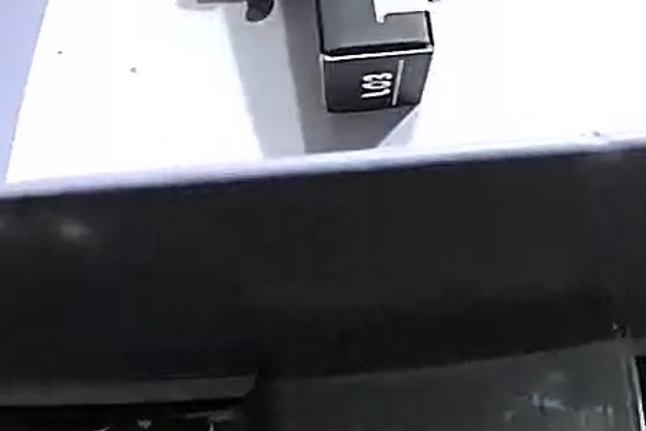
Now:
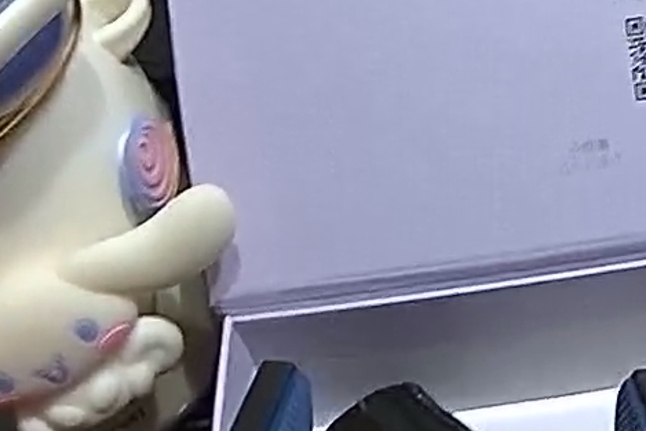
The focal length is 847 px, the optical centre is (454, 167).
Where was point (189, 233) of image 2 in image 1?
out of view
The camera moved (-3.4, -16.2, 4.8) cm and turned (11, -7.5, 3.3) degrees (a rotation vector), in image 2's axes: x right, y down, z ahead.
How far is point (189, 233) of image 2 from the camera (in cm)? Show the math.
Match in image 1: out of view, so can't triangulate
Depth ≈ 17.0 cm
